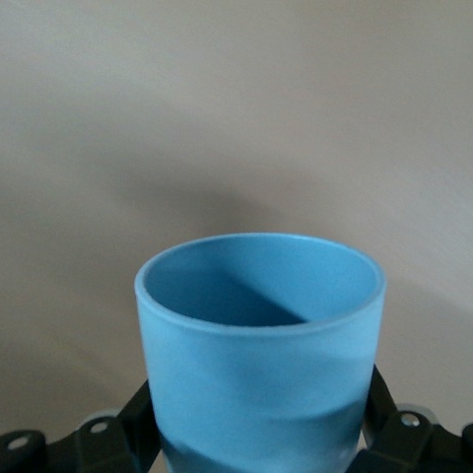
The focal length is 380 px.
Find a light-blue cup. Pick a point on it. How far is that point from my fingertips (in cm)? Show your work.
Where the fingertips would meet: pixel (267, 376), depth ≈ 16.4 cm
Light-blue cup: pixel (266, 388), depth ≈ 9.9 cm
Ahead = object depth - fingertip depth = 9.9 - 16.4 = -6.5 cm
Right of the fingertips ≈ 0.4 cm
Down from the fingertips ≈ -2.0 cm
Straight-line distance = √(ahead² + right² + down²) = √((-6.5)² + 0.4² + (-2.0)²) = 6.8 cm
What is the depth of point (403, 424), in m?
0.108
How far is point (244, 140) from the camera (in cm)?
23.8
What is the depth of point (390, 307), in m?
0.242
